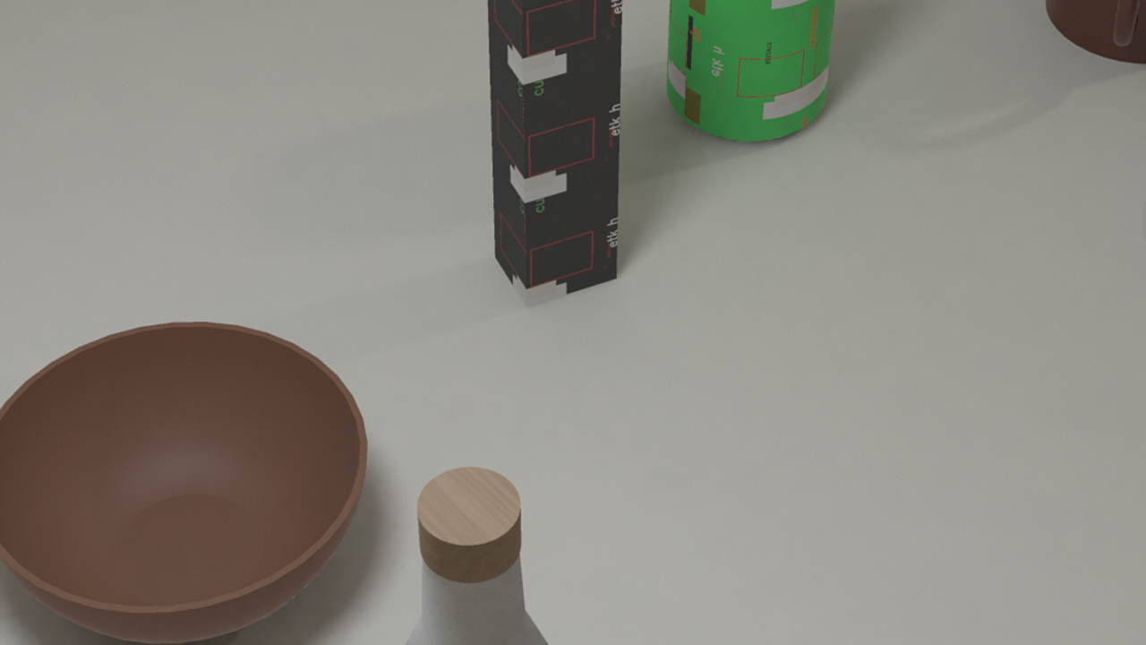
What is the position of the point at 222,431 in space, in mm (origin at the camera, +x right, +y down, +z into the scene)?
(-148, 46, 985)

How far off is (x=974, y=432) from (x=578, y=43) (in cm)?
24.0

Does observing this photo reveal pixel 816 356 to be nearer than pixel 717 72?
Yes

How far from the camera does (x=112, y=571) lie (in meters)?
0.947

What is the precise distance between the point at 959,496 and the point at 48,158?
473 mm

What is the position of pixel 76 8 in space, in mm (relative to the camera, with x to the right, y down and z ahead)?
(-261, -165, 1224)

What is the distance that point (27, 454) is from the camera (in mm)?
948

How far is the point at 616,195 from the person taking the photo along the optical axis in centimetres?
104.0

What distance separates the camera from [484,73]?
1.186 m

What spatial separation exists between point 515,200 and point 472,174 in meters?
0.104

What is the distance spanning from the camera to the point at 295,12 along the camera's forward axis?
1223 mm

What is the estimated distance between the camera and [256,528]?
964 millimetres

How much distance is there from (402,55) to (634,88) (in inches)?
4.79

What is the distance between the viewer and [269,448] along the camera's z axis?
38.53 inches

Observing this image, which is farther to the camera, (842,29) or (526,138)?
(842,29)

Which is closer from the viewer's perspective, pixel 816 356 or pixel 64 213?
pixel 816 356

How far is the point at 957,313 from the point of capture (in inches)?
41.81
